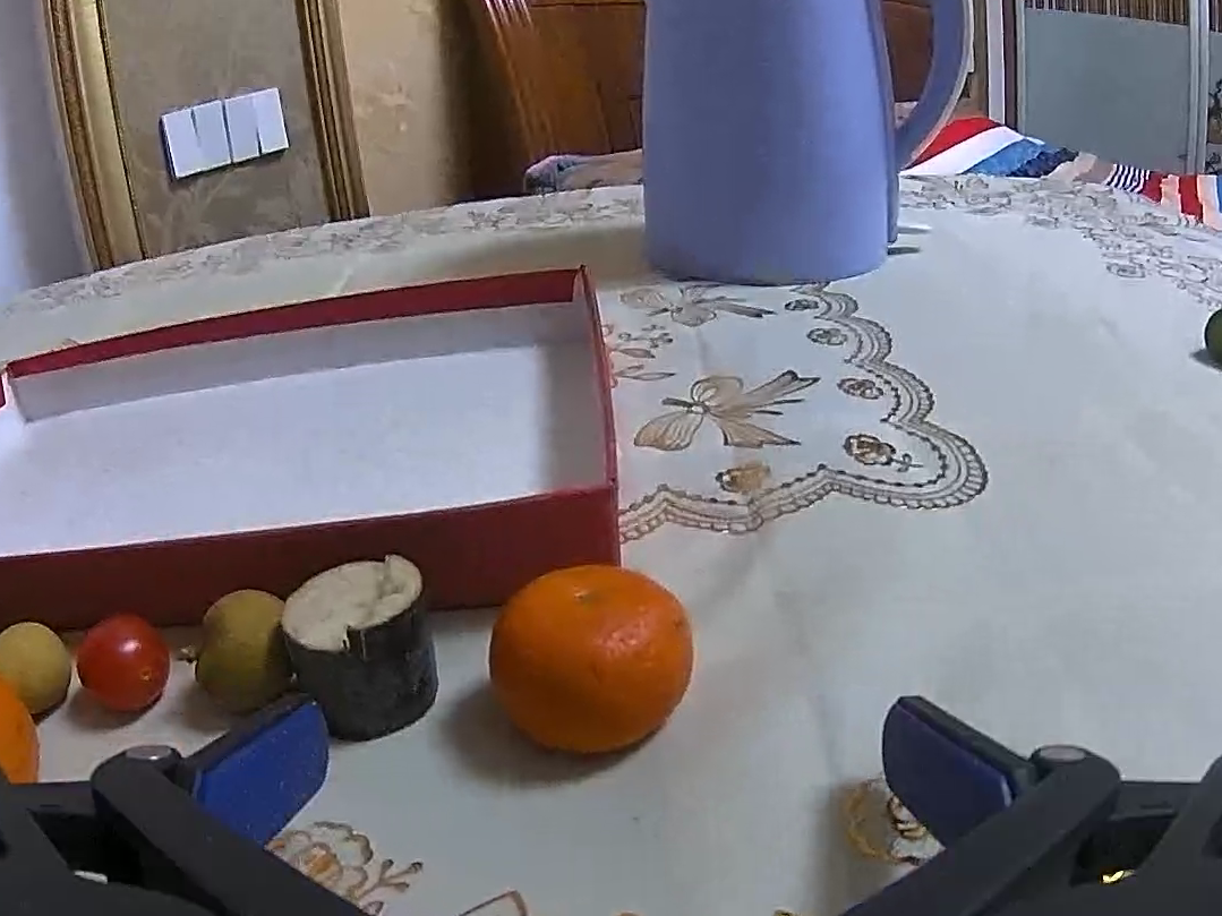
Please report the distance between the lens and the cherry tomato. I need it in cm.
19.1 centimetres
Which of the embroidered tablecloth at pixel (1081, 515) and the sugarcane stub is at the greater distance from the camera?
the embroidered tablecloth
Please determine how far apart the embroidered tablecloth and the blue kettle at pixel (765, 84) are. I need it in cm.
29.4 centimetres
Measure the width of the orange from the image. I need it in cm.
4.4 centimetres
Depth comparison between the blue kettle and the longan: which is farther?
the blue kettle
